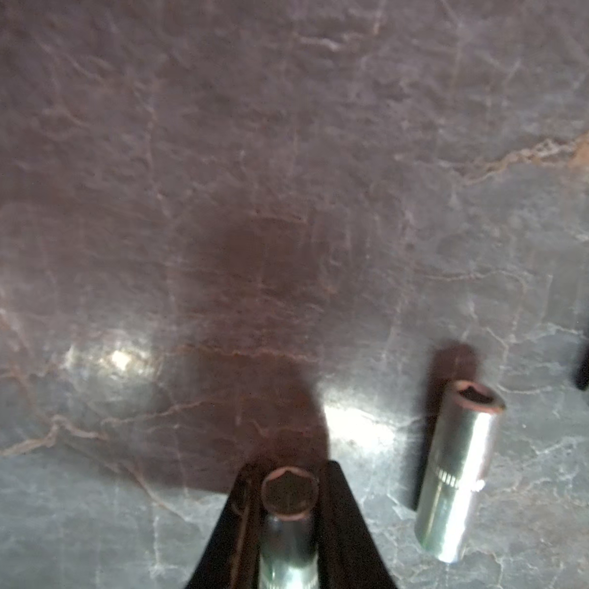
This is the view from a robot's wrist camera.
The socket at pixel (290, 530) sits 0.6 inches from the gripper's fingertips.
